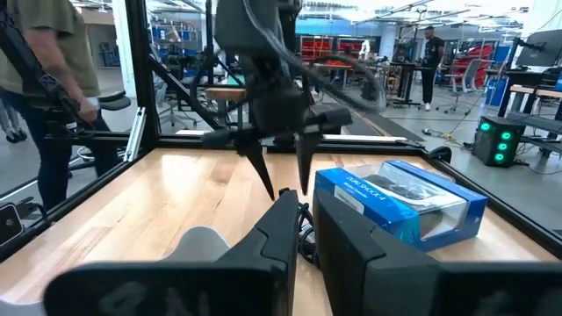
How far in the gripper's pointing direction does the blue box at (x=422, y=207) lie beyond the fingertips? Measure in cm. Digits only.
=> 23.8
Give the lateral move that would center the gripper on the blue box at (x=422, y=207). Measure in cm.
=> 18.3 to the right
